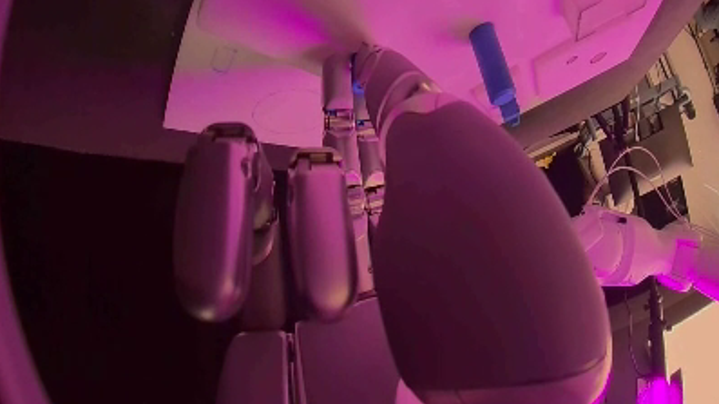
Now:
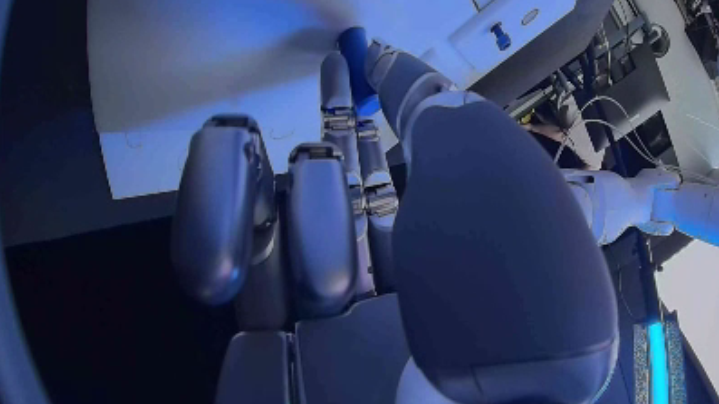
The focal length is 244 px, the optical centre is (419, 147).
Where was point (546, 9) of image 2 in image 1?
[609, 54]
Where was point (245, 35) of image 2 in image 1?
out of view
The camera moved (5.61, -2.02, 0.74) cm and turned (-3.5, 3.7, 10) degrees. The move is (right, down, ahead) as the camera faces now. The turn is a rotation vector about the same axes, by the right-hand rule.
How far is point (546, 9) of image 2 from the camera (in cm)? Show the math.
Match in image 1: (609, 54)
Lens distortion: too large to triangulate
Depth by eye ≈ 24.6 cm
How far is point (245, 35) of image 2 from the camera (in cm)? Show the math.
Match in image 1: out of view, so can't triangulate
Depth by eye ≈ 9.9 cm
